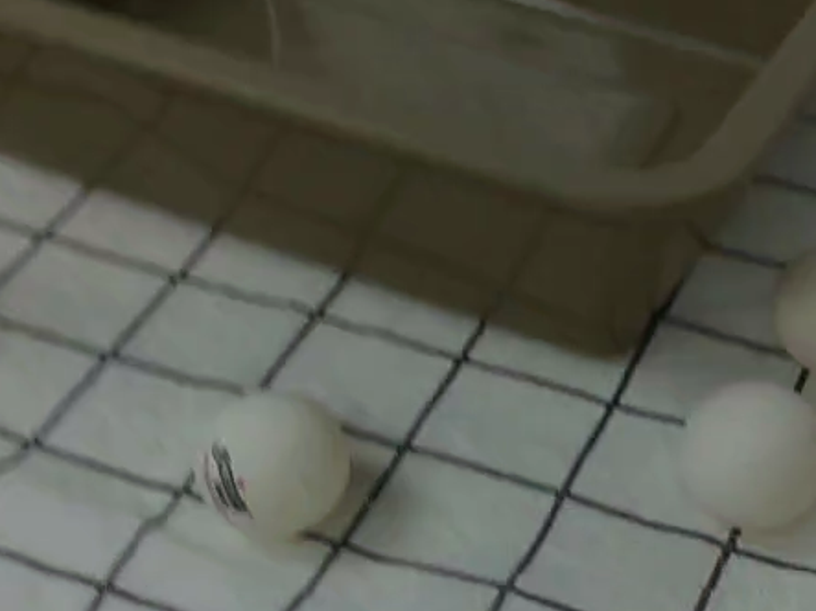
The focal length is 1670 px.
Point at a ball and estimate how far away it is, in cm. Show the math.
Position in the image: (757, 451)
Opposite edges: (755, 383), (755, 529)
Apparent size = 529 - 383 = 146 px
Physical size ≈ 3.8 cm
Depth = focal length · physical size / apparent size = 1670 · 3.8 / 146 = 43.5 cm
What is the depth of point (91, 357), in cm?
48.4
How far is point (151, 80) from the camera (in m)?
0.46
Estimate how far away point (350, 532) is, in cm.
44.3
